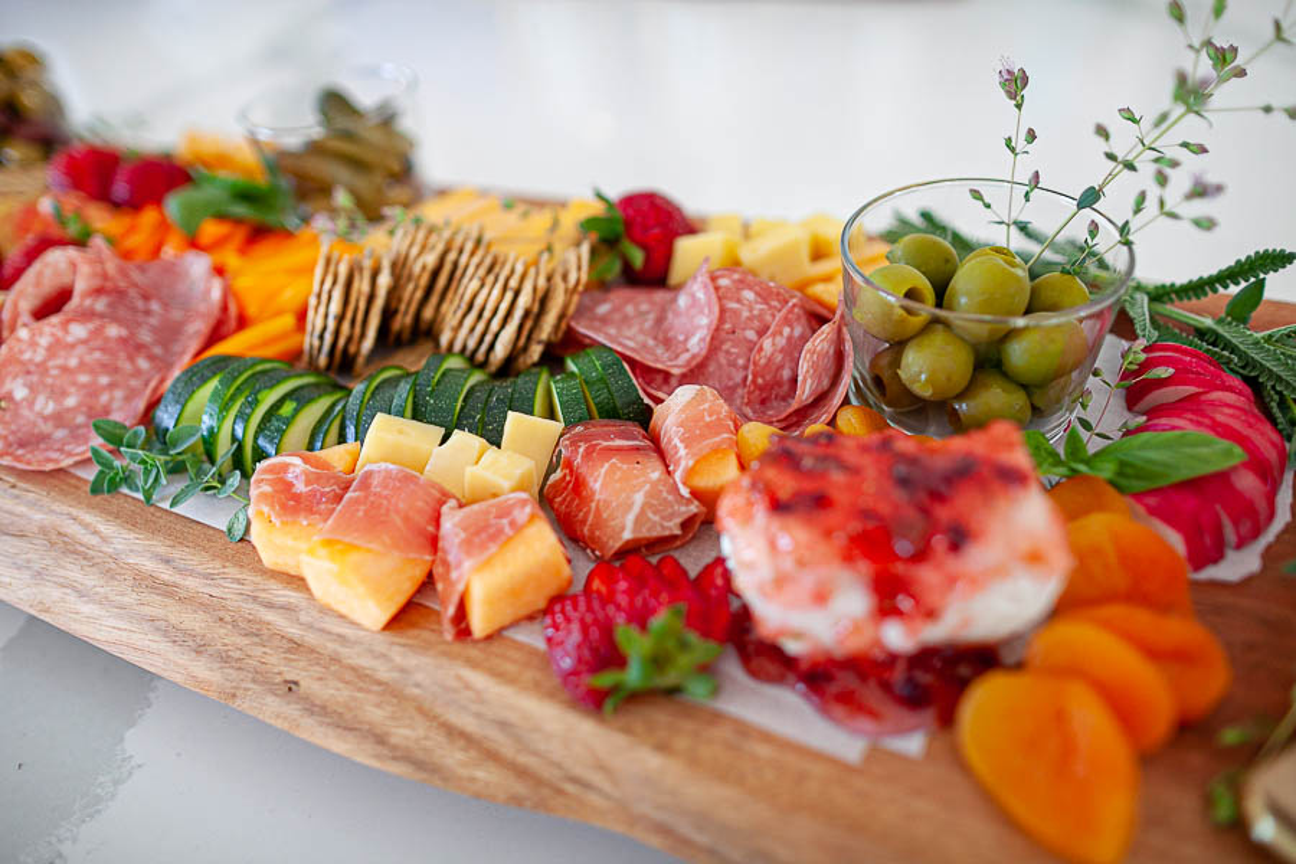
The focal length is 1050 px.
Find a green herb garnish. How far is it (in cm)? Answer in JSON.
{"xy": [160, 467], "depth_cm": 29.6}
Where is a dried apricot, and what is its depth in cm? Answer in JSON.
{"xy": [1171, 653], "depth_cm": 21.2}
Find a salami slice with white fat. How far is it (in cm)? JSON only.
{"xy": [653, 321], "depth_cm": 33.4}
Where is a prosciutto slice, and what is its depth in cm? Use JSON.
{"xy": [618, 491], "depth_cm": 26.4}
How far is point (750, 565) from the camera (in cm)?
21.1
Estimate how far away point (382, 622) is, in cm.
25.2
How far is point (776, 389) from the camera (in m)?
0.30
